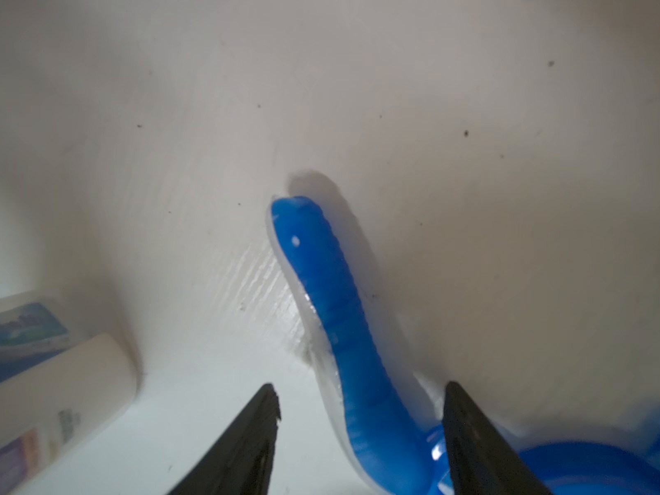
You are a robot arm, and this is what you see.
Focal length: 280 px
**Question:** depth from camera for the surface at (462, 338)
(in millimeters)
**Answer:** Its depth is about 94 millimeters.

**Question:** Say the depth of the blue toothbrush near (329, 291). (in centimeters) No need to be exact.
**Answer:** It's 9 centimeters away.

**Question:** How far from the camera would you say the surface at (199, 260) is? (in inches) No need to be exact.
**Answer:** Its depth is about 4 inches.

